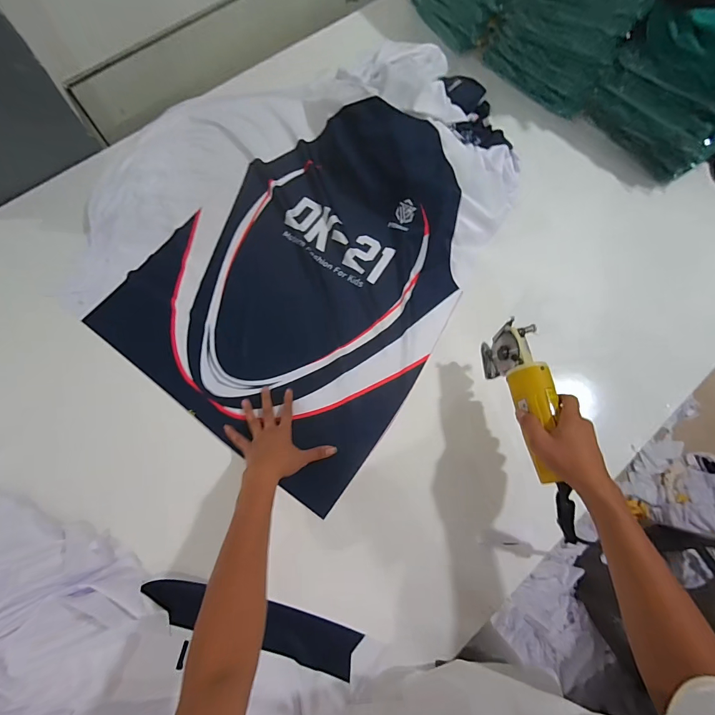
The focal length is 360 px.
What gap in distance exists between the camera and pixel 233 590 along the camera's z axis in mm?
401

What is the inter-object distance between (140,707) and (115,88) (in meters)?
1.35

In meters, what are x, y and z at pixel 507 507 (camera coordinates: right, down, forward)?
(0.249, 0.254, 0.593)

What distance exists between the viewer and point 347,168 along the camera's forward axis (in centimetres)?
84.0

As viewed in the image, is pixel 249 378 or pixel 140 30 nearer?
pixel 249 378

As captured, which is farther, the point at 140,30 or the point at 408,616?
the point at 140,30

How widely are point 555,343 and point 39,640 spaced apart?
3.321 feet

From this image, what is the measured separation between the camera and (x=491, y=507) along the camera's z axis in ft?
1.94

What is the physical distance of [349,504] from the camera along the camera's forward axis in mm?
595

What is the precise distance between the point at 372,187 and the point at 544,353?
505 millimetres

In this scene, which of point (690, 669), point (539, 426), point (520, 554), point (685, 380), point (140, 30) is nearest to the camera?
point (690, 669)

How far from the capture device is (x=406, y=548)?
57.3 cm

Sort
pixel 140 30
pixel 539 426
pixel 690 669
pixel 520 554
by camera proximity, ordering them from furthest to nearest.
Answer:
pixel 140 30
pixel 520 554
pixel 539 426
pixel 690 669

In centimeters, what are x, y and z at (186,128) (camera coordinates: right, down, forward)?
(-40.3, -52.9, 88.0)

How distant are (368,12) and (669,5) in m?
0.75

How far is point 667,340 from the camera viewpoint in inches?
27.69

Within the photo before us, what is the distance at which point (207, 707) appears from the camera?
0.31 m

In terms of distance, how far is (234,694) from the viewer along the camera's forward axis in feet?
1.09

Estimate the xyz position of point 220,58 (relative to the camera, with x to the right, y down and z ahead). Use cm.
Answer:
(-42.9, -92.4, 118.8)

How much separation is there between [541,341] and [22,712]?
3.435 feet

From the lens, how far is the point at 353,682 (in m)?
0.49

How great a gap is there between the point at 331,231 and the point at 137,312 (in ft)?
1.37

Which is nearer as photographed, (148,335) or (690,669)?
(690,669)
